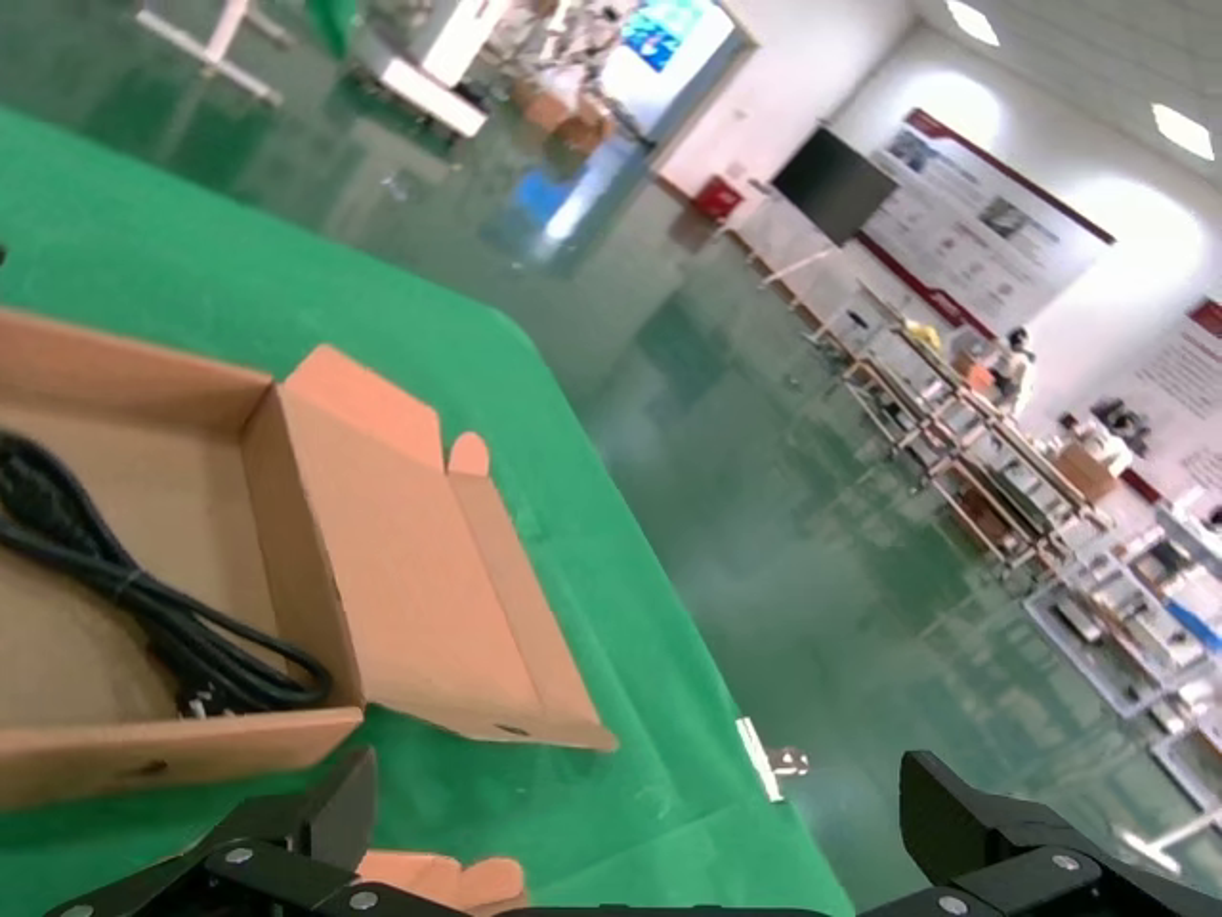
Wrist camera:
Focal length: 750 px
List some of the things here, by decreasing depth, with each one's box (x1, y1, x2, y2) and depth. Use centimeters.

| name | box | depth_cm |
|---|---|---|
| red box | [693, 176, 743, 222] | 686.8 |
| black television screen | [773, 128, 895, 245] | 628.7 |
| brown cardboard box | [556, 94, 615, 155] | 599.0 |
| brown cardboard box | [512, 78, 575, 134] | 574.9 |
| white wall poster | [861, 111, 1115, 336] | 550.4 |
| brown cardboard box | [960, 489, 1010, 546] | 461.6 |
| white wall poster | [1092, 302, 1222, 501] | 444.4 |
| brown cardboard box | [1052, 443, 1119, 504] | 417.5 |
| open cardboard box | [0, 309, 617, 806] | 43.9 |
| black power cable | [0, 430, 332, 716] | 36.7 |

